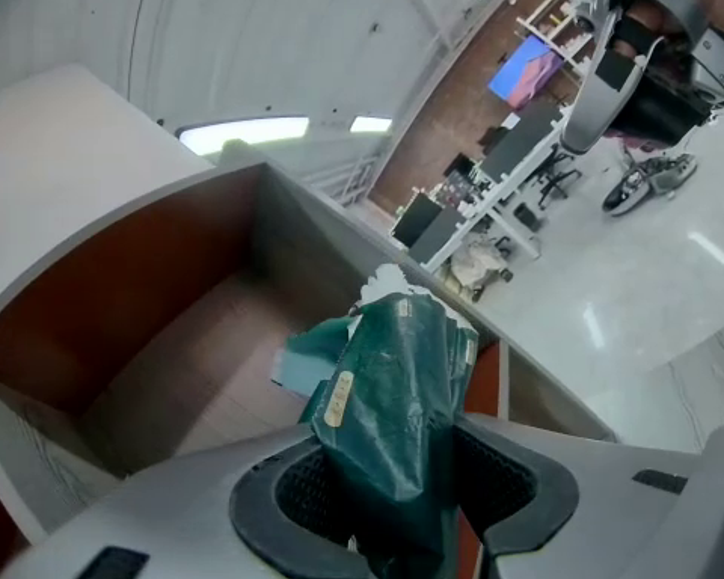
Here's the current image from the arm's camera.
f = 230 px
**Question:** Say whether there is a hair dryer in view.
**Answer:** No

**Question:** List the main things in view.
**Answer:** Gripper, green pack, wooden compartments, desk, monitors, office chairs, lights

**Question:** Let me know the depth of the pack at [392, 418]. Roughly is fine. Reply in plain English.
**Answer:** About 8 cm.

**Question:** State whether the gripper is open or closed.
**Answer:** Partly open, closed around an object

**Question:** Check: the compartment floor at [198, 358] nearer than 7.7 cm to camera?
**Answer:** no

